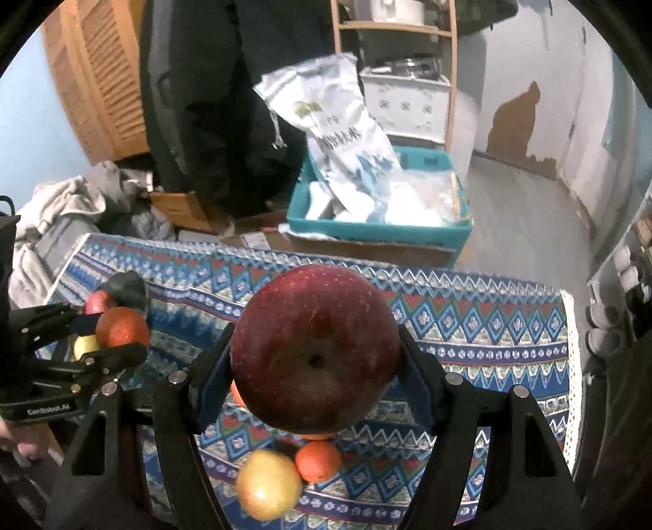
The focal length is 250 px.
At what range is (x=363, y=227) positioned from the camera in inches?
17.21

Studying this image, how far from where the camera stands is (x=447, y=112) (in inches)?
18.66

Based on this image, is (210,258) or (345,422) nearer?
(345,422)

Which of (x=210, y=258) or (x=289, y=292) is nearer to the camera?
(x=289, y=292)

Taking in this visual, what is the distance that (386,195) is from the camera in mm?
462

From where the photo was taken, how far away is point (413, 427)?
0.227m

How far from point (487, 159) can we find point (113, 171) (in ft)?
6.294

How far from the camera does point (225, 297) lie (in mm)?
346

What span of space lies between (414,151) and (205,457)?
723 millimetres

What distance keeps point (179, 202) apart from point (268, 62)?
0.675 m

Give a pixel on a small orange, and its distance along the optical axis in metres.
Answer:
(318,461), 0.186 metres

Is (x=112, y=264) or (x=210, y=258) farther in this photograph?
(x=112, y=264)

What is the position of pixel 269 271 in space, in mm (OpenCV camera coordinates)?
(-65, 11, 358)

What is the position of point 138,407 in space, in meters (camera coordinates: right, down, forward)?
(-0.059, 0.048, 0.058)

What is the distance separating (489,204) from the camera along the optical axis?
0.939m

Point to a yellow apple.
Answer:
[269,485]

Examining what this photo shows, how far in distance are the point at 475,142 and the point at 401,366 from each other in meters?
1.586

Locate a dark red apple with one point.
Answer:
(316,347)

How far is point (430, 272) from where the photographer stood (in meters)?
0.316

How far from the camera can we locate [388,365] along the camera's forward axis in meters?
0.086
